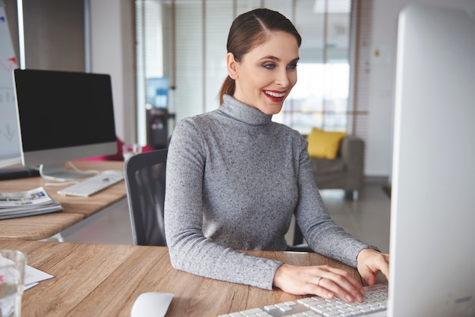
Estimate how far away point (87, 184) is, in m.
2.175
